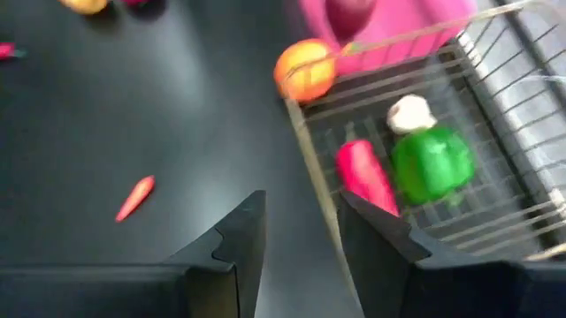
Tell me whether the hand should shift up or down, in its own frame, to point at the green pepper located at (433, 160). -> down
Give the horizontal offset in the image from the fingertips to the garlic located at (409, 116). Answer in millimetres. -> 143 millimetres right
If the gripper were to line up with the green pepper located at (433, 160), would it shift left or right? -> right
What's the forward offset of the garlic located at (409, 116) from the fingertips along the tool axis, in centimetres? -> approximately 24.6 centimetres
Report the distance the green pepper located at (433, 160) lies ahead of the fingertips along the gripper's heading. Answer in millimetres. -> approximately 179 millimetres
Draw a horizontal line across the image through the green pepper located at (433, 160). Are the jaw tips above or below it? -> below
